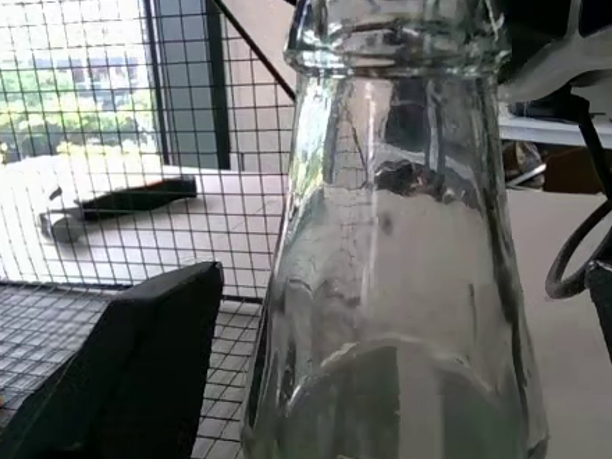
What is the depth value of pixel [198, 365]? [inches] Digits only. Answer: 3.4
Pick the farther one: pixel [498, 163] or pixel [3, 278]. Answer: pixel [3, 278]
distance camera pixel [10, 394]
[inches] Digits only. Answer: 11.2
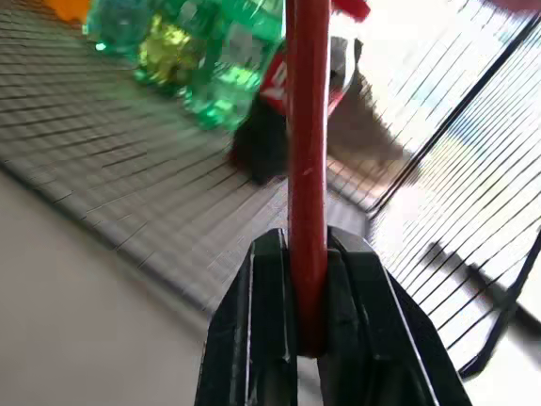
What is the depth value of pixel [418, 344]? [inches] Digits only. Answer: 2.4
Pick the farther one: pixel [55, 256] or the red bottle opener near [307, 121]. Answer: pixel [55, 256]
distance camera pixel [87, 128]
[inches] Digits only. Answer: 10.0
